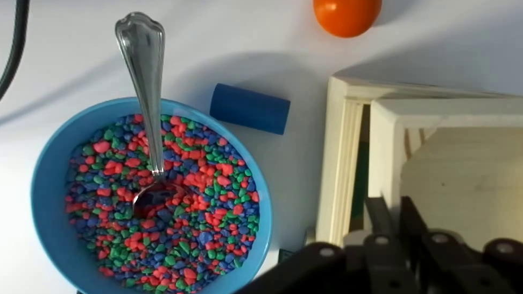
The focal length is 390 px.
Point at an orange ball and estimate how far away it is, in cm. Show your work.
Pixel: (347, 6)
Endpoints: (313, 8), (381, 8)
Span in pixels = 381 - 313 = 68 px
Actual span ≈ 5.0 cm
Distance from the camera = focal length * actual span / span in pixels = 390 * 5.0 / 68 = 28.7 cm
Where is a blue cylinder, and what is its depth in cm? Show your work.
Pixel: (251, 107)
Endpoints: (211, 99), (287, 118)
Span in pixels = sqrt((287 - 211)^2 + (118 - 99)^2) = 78 px
Actual span ≈ 6.0 cm
Distance from the camera = focal length * actual span / span in pixels = 390 * 6.0 / 78 = 30.0 cm
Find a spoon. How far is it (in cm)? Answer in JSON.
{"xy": [143, 76], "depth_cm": 22.8}
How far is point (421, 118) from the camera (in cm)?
14.9
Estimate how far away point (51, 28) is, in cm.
31.2
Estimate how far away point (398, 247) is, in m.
0.124
